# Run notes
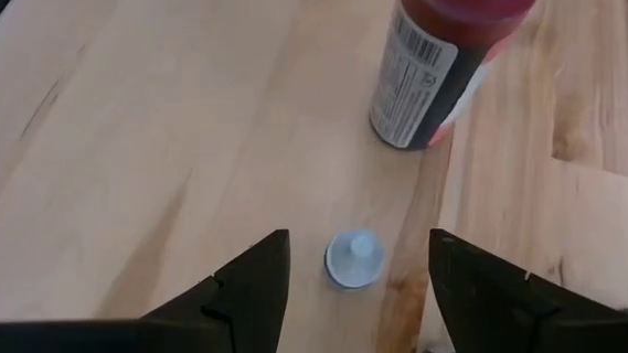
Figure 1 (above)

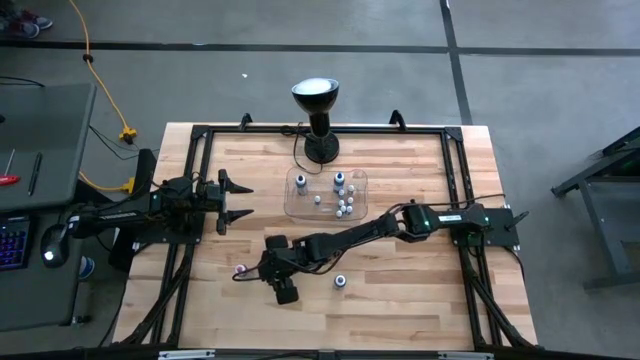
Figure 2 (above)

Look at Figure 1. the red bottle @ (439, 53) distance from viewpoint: 95 mm
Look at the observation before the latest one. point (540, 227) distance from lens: 140 mm
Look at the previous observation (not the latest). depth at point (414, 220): 142 mm
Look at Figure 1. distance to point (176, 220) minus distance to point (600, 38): -28 mm
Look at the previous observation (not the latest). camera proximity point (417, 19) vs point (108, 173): Point (417, 19)
